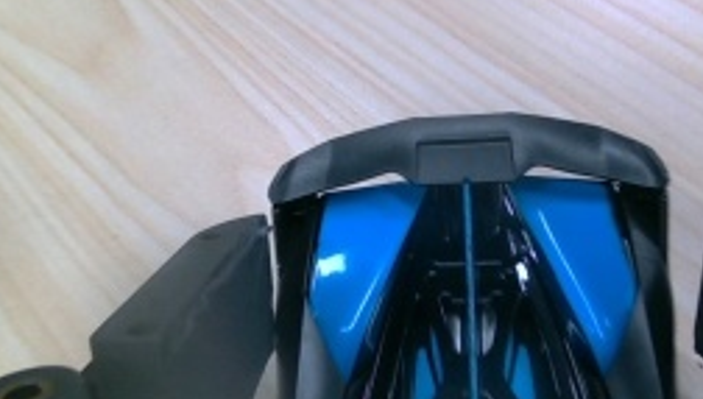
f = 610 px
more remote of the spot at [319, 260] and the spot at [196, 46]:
spot at [196, 46]
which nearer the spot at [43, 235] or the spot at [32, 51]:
spot at [43, 235]
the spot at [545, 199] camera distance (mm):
83
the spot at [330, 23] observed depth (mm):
181
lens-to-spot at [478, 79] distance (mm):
159
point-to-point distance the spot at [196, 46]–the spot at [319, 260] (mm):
119
